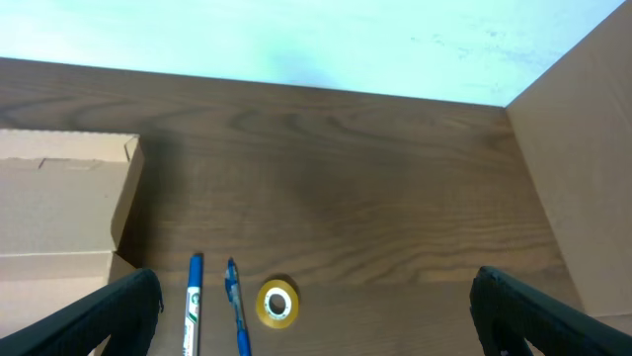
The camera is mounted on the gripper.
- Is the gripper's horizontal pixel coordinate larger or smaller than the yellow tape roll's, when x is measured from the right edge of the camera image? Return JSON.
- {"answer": "smaller"}
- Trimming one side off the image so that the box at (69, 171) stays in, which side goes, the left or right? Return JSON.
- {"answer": "right"}
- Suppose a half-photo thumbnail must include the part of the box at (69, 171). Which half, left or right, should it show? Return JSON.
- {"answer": "left"}
